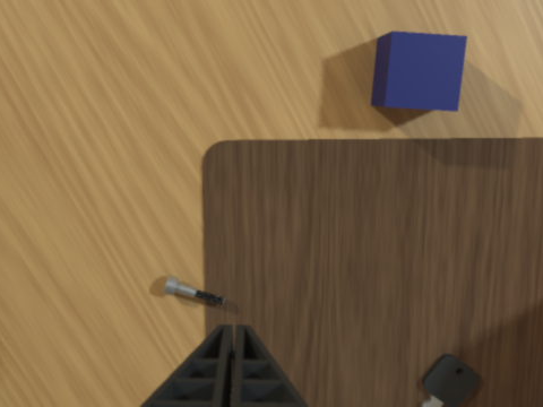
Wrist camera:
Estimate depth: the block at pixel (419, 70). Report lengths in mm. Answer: roughly 257 mm
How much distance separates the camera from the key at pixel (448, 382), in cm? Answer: roughly 31.1 cm
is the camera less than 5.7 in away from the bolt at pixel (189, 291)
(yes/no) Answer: no
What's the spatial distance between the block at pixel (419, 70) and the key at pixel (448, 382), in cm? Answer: roughly 15.7 cm
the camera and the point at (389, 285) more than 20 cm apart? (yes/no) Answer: yes
